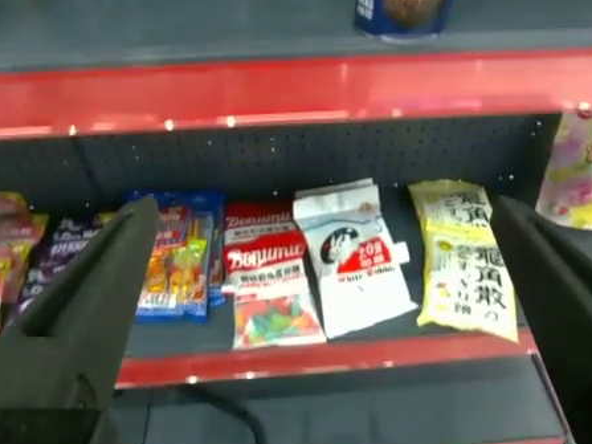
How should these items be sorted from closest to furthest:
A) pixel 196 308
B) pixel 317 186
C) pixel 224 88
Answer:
pixel 224 88 < pixel 196 308 < pixel 317 186

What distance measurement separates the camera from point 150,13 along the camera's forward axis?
335 millimetres

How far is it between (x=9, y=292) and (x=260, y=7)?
55.8 centimetres

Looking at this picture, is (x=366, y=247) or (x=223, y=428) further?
(x=223, y=428)

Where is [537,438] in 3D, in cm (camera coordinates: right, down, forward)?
(48.9, 43.9, 88.8)

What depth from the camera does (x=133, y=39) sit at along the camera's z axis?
0.996 ft

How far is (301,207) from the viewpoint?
2.227ft

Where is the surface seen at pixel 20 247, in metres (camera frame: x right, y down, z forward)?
(-0.433, 0.040, 0.677)

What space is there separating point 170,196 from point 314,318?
319mm

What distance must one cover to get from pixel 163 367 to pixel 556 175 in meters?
0.67

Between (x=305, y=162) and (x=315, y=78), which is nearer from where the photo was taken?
(x=315, y=78)

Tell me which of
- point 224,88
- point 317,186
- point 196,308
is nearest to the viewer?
point 224,88

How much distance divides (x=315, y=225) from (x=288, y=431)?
1.566ft

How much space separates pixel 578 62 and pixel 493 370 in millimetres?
838

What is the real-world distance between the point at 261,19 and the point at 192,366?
1.477 ft

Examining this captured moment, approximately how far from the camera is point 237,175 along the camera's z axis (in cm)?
74.2

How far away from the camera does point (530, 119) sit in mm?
717

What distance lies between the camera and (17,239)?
692 mm

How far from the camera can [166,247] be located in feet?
2.17

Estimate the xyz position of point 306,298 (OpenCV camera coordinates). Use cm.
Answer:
(1.4, 10.9, 61.6)

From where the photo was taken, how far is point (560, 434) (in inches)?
34.90

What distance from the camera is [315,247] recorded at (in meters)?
0.65

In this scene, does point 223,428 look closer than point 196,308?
No
